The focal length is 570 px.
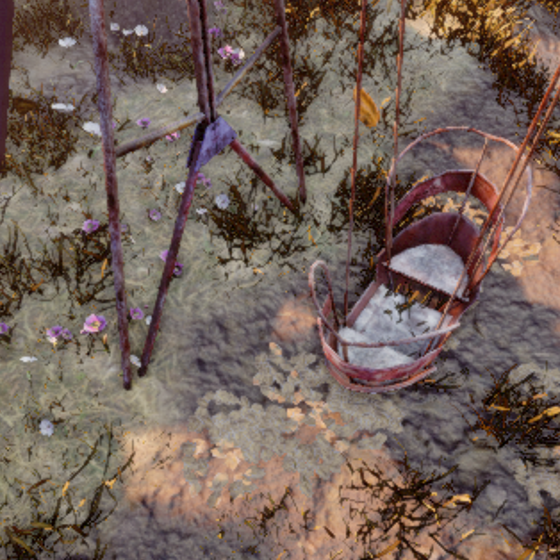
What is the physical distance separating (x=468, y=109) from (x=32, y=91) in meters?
5.89

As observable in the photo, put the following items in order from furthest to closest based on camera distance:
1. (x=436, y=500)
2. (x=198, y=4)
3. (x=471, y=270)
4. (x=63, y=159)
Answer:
(x=63, y=159), (x=471, y=270), (x=436, y=500), (x=198, y=4)

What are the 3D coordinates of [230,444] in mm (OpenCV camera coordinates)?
(-423, 1441, 4735)

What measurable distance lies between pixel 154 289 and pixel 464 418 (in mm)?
3287

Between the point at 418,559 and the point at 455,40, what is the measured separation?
24.1ft

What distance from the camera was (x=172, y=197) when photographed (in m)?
6.95

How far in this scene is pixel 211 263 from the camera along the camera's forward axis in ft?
20.3

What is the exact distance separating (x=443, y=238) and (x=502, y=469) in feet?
7.73

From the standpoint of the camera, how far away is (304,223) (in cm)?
663

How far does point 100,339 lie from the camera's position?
5.38 m

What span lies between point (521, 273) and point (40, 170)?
5752 mm

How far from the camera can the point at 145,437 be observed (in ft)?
15.5

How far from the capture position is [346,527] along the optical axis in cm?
400

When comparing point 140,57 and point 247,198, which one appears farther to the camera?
point 140,57

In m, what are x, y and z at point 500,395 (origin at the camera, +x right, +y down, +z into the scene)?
(1.92, 1.03, 4.90)

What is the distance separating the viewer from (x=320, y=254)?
247 inches

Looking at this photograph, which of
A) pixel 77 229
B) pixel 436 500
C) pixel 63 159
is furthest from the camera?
pixel 63 159

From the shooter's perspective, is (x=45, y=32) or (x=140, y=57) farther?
(x=45, y=32)

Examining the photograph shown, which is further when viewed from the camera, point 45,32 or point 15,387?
point 45,32

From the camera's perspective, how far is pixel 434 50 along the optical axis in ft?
28.2

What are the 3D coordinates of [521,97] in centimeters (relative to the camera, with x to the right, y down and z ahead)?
(303, -219, 776)

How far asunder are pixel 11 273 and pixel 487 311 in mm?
4886

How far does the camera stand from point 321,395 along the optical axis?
5235 mm
